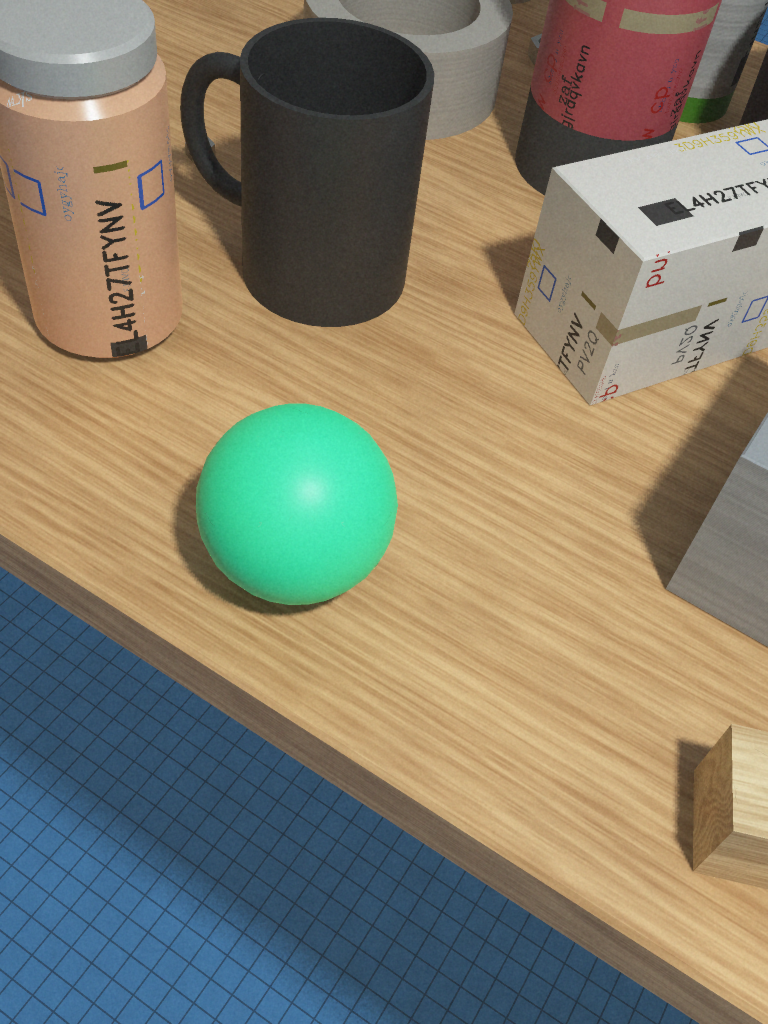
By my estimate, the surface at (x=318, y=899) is 103cm from the camera.
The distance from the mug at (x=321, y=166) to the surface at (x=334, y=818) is 84cm.
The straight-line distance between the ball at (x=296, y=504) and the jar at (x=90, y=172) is 14cm.
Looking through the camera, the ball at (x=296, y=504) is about 31cm away.
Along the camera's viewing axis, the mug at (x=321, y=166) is 38cm out.
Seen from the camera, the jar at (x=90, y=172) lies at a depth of 35cm.
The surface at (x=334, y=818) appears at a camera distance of 109cm.
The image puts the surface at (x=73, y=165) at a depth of 34cm.
